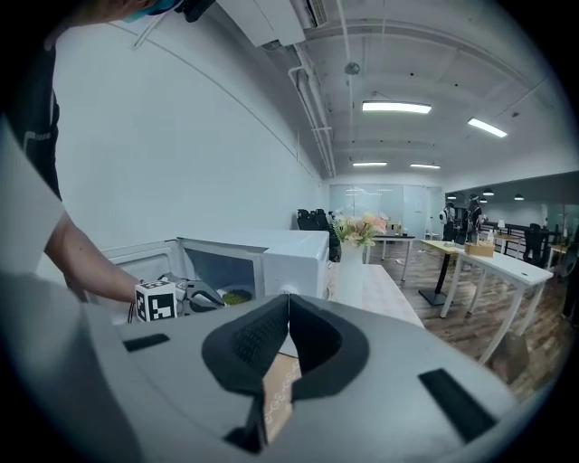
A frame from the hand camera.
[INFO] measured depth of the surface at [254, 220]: 1.35 metres
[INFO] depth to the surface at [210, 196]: 0.85 metres
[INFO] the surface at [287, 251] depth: 0.23 metres
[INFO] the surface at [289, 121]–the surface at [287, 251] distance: 2.68 metres
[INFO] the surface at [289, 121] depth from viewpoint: 2.06 metres
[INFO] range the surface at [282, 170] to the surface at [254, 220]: 0.99 metres
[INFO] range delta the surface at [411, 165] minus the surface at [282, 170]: 2.00 metres
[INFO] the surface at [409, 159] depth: 3.90 metres
